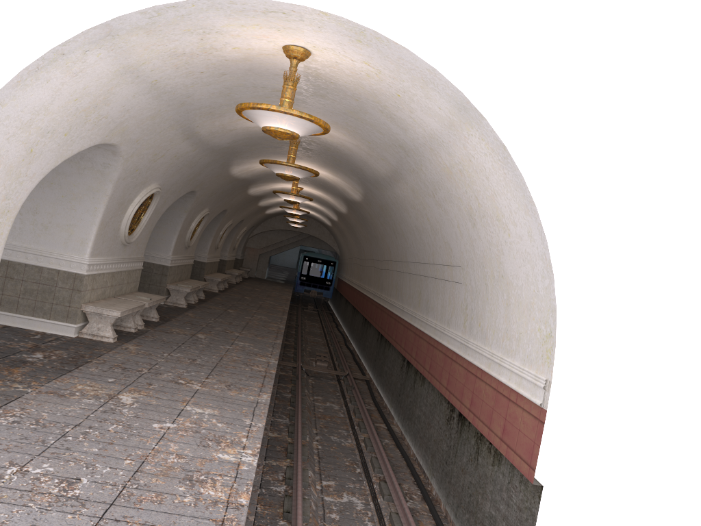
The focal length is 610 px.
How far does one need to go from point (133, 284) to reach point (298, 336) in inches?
370

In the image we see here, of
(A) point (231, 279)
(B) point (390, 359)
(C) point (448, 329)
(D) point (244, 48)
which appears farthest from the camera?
(A) point (231, 279)

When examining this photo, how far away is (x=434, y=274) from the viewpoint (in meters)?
10.3

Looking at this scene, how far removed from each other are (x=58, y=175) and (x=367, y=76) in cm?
515

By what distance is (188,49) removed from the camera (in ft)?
20.5

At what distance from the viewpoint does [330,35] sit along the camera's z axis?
5725mm

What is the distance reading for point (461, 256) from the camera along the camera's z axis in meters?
8.40

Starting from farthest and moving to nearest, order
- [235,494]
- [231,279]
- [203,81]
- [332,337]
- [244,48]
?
1. [231,279]
2. [332,337]
3. [203,81]
4. [244,48]
5. [235,494]

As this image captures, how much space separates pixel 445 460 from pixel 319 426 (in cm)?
336

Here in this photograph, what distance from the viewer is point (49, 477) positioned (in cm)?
436

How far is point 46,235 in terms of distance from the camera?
9.24 metres

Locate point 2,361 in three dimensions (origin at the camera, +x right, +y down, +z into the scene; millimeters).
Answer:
(-4110, 1160, 7168)

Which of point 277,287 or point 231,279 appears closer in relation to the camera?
point 231,279

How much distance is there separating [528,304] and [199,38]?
4.21 metres

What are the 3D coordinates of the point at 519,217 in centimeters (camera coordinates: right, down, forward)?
(164, -44, 587)

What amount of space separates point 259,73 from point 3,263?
16.8 feet

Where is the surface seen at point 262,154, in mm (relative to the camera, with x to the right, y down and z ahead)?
(-1917, -2365, 13232)

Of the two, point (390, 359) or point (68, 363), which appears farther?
point (390, 359)

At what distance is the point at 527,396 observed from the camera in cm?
583

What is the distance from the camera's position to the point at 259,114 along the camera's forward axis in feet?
19.9

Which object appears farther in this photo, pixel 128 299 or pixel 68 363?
pixel 128 299

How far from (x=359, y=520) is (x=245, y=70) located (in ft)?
18.4

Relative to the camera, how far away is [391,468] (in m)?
8.54
